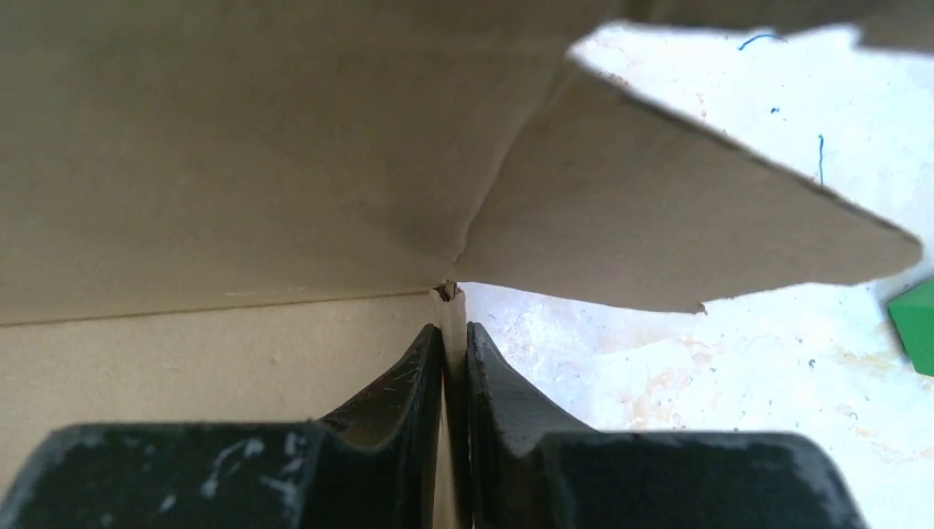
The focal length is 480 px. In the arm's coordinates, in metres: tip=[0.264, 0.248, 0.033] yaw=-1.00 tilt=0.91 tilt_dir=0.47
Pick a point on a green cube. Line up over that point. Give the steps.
Green cube: pixel (909, 300)
Going straight down, the gripper lands at: (449, 329)
Offset right in the image ≈ 0.179 m
Offset up in the image ≈ 0.010 m
Image right, in the arm's axes = (cos(yaw), sin(yaw)) = (cos(-1.00), sin(-1.00)) = (0.540, -0.841)
Image up, in the arm's axes = (-sin(yaw), cos(yaw)) = (0.841, 0.540)
Move = offset right · image right + offset up · image up = 0.179 · (0.540, -0.841) + 0.010 · (0.841, 0.540) = (0.105, -0.145) m
New position = tip + move = (0.264, 0.248) + (0.105, -0.145) = (0.369, 0.103) m
Length of the move = √(0.105² + (-0.145)²) = 0.179 m
Lined up already (within 0.02 m)? 0.179 ≥ 0.02, so no
